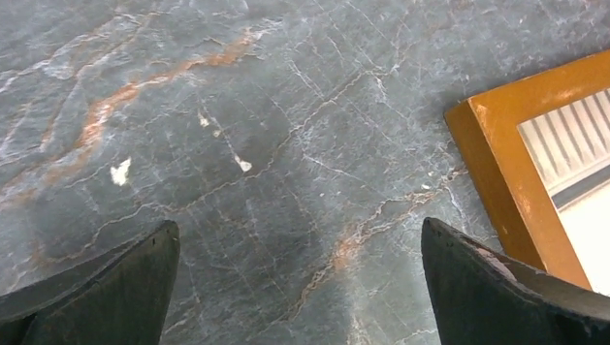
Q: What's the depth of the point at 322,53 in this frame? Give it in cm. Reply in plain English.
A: The photo places the point at 322,53 at a depth of 19.8 cm.
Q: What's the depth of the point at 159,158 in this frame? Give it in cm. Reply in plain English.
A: The photo places the point at 159,158 at a depth of 16.6 cm.
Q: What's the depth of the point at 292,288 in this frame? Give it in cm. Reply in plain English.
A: The photo places the point at 292,288 at a depth of 16.9 cm.
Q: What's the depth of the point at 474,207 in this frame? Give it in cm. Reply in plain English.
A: The photo places the point at 474,207 at a depth of 20.2 cm.
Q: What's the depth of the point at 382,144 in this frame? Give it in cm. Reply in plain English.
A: The photo places the point at 382,144 at a depth of 19.6 cm.
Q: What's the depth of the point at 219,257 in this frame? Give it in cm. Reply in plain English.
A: The photo places the point at 219,257 at a depth of 16.4 cm.
